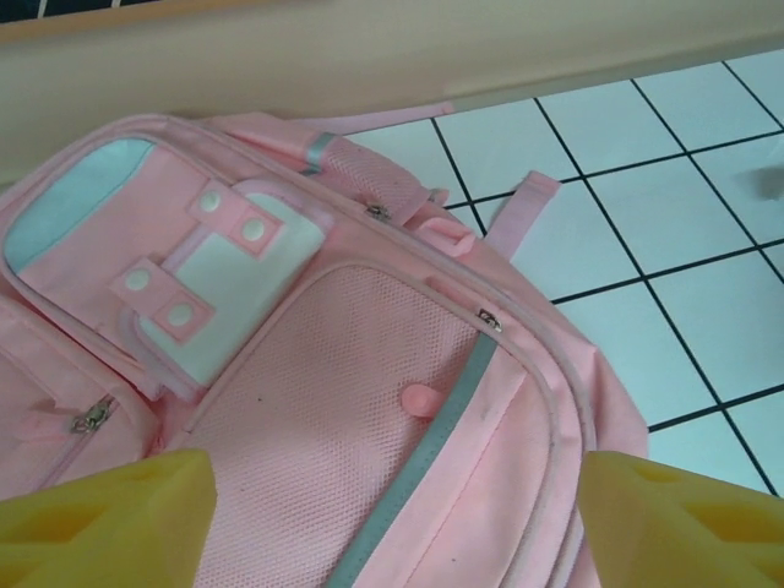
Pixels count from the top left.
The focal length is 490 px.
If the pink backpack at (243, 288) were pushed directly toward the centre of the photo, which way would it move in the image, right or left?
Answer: Right
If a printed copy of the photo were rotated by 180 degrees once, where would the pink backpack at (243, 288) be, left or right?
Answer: Right
